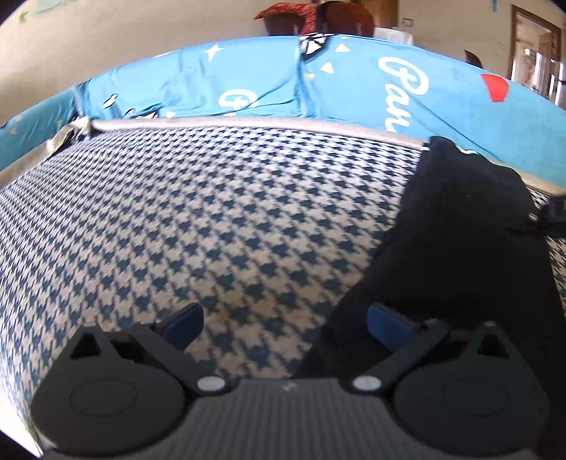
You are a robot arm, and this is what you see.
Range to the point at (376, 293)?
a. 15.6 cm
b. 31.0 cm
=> a
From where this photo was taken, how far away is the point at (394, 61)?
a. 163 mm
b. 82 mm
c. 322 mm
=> c
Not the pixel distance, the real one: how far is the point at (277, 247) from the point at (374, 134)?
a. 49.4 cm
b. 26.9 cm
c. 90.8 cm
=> b
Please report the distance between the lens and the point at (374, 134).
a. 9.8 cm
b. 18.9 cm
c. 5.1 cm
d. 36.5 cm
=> d
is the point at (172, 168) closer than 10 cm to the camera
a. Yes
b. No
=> b
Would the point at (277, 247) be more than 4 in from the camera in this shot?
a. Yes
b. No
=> a
